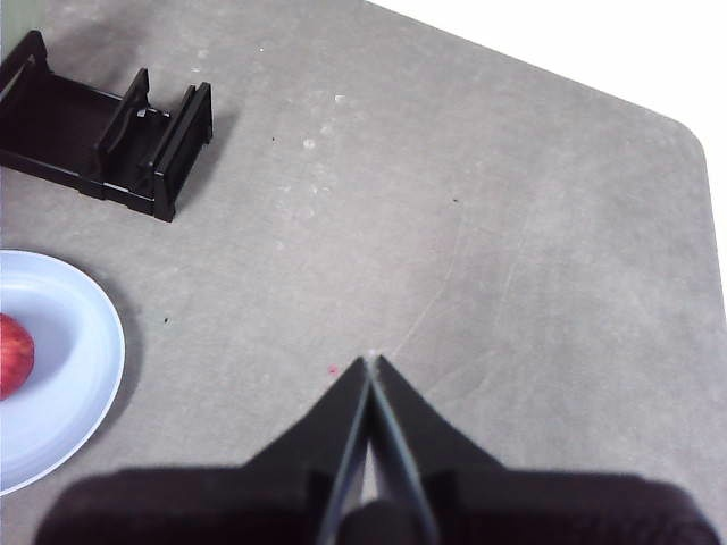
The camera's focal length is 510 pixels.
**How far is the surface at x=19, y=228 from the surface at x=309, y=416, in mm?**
Best guess: 486 millimeters.

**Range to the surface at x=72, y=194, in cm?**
Roughly 49.3 centimeters.

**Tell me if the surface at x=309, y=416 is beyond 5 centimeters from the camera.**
Yes

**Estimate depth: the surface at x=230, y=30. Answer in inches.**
Depth: 25.0 inches.

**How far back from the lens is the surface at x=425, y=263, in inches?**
22.2 inches or so.

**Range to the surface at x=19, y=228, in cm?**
Approximately 46.6 centimeters.

